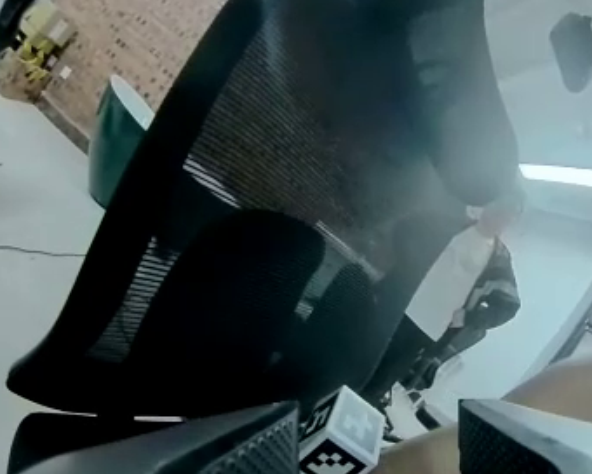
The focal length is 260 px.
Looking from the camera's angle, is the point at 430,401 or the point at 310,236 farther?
the point at 430,401

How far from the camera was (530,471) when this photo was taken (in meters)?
0.037

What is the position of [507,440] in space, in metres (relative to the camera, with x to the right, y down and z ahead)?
(0.064, 0.066, 0.050)

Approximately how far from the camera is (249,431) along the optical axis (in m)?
0.082

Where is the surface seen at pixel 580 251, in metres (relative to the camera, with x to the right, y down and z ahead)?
(2.763, 0.031, 1.625)

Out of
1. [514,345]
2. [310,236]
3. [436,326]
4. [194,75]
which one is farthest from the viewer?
[514,345]

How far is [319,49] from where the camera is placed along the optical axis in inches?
8.67

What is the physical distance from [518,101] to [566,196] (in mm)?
1225

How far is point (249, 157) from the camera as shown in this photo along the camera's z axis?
0.228 meters

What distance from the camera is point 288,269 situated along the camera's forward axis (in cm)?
27.9

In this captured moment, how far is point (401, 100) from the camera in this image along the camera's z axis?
0.919 ft

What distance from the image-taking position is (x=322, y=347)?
1.125 feet

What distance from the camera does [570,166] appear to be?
1.328 metres

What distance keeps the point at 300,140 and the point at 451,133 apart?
224mm

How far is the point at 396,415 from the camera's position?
5.894 ft

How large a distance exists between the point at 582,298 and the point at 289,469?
2860mm

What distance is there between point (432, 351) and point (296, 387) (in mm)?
1103

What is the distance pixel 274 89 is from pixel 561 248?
3168 millimetres

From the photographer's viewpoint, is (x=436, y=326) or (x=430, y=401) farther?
(x=430, y=401)

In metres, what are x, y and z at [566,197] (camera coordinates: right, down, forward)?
(2.799, -0.567, 1.866)

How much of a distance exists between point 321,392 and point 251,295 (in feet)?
0.741

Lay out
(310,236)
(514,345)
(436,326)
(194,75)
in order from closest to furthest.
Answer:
(194,75) → (310,236) → (436,326) → (514,345)

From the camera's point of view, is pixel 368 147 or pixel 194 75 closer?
pixel 194 75
